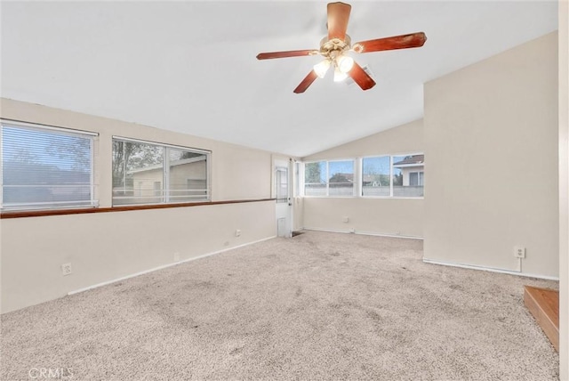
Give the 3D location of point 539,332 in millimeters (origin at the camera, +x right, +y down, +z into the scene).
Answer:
(1922, 1070, 1857)

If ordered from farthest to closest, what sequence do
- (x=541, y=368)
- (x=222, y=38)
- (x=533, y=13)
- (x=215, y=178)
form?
(x=215, y=178) → (x=533, y=13) → (x=222, y=38) → (x=541, y=368)

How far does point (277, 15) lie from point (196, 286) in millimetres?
2766

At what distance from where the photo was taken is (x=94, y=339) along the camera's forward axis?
5.90 feet

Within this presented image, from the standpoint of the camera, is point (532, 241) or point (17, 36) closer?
point (17, 36)

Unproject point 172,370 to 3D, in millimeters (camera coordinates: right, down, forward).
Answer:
(-682, 1092, 1493)

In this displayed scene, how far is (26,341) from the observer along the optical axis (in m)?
1.78

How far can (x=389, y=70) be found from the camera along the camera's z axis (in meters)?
3.13

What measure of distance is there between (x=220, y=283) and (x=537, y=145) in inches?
165

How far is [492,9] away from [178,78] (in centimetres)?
310

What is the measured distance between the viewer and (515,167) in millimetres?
3141

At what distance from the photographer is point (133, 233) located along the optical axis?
311 centimetres

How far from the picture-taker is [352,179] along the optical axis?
6277 mm

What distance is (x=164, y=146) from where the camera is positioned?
11.8 ft

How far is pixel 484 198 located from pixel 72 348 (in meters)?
4.57

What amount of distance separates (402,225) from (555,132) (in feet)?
10.2

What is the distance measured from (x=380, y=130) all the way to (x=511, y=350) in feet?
15.7

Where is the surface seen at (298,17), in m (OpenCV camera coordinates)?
(0.11, -1.38, 1.97)

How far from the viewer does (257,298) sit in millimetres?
2465

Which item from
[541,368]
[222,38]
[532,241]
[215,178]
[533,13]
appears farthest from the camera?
[215,178]

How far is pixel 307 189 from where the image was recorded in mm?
6930

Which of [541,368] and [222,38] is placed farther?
[222,38]
